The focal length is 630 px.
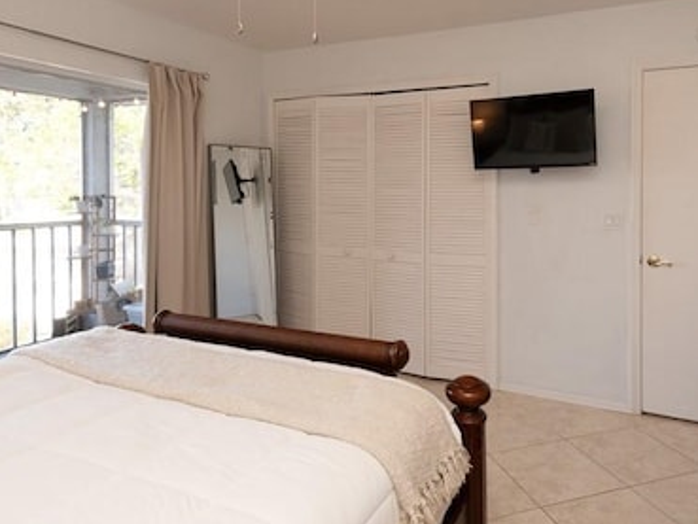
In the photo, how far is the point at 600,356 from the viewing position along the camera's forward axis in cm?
384

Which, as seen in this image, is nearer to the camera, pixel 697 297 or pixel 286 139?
pixel 697 297

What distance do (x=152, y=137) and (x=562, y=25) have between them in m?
2.58

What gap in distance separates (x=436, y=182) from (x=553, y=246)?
2.95ft

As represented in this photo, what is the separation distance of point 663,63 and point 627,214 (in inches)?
33.7

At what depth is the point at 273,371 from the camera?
1916 millimetres

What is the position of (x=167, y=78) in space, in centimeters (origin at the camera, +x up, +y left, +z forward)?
(111, 111, 395)

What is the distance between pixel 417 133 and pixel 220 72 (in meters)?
1.44

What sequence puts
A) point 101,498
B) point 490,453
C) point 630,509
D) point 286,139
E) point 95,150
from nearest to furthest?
point 101,498, point 630,509, point 490,453, point 95,150, point 286,139

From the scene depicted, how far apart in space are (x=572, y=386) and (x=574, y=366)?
138 millimetres

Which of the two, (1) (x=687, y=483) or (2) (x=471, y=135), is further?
(2) (x=471, y=135)

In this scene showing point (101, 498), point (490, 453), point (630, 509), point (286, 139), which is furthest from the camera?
point (286, 139)

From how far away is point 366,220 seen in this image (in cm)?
458

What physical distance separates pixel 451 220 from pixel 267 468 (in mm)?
3204

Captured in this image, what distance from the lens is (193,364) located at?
199 centimetres

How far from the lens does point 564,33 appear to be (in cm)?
388

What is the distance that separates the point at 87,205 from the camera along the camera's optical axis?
13.5ft

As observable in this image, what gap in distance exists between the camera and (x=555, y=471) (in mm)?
2964

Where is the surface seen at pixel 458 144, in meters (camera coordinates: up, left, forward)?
(0.77, -0.73, 4.21)

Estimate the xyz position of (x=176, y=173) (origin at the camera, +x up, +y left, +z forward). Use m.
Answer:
(0.55, 1.08, 4.00)

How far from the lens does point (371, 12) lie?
3867 mm

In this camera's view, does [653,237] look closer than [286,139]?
Yes

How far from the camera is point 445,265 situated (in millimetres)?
4310
